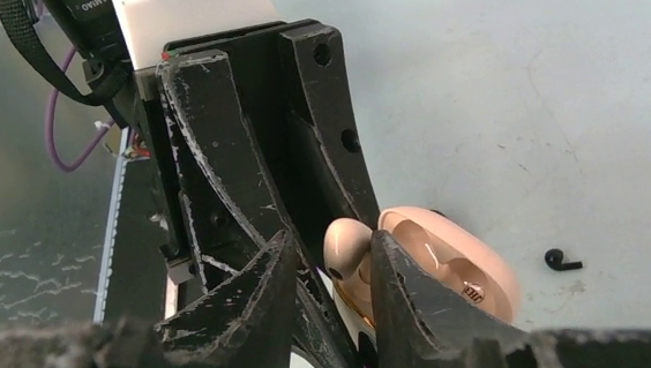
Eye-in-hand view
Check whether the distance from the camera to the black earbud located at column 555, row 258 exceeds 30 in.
No.
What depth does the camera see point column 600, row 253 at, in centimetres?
About 42.0 cm.
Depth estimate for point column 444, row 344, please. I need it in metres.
About 0.069 m.
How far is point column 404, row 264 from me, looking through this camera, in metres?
About 0.110 m.
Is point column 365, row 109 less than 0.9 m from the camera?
Yes.
